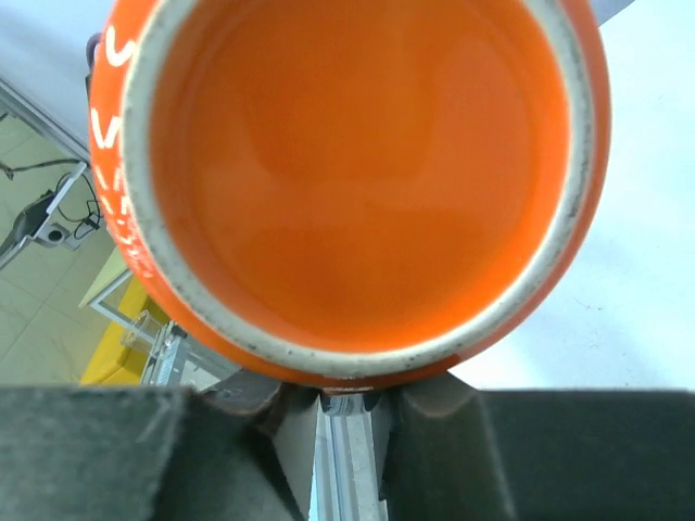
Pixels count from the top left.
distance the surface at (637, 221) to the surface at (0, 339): 286.5 cm
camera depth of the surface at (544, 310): 42.1 cm
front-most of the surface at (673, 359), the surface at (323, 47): The surface at (323, 47)
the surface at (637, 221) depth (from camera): 42.2 cm
